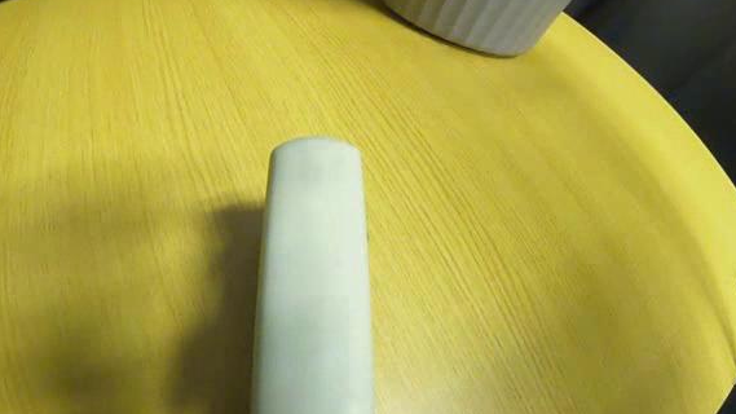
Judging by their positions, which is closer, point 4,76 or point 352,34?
point 4,76

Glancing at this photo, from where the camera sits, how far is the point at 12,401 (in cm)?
9.7

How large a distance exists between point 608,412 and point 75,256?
27.4 cm

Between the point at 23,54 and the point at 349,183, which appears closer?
the point at 349,183

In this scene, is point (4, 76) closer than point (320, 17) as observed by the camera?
Yes

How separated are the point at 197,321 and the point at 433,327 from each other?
0.319 feet

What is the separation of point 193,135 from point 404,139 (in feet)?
0.352

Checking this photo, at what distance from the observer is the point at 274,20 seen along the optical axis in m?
0.246

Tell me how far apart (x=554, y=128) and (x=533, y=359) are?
0.604 ft

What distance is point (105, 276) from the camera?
0.137 metres

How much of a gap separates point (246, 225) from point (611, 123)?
31.9 centimetres

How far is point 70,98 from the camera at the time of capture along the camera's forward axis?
0.570 ft

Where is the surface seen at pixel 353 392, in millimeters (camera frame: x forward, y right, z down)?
(88, -2, 49)

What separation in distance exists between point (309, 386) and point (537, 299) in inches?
5.68

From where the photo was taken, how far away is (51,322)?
0.393 ft

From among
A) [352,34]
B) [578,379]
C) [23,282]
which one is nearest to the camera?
[23,282]

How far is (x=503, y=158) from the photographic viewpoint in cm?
23.6

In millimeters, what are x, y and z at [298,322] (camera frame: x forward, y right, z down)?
(95, -17, 32)

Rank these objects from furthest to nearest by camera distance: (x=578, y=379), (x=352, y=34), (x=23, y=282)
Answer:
(x=352, y=34)
(x=578, y=379)
(x=23, y=282)

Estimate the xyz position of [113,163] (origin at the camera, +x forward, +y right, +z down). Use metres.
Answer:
(0.163, -0.114, -0.027)

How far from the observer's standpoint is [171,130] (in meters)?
0.180

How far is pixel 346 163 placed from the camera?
128 millimetres

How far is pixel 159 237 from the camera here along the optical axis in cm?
15.2
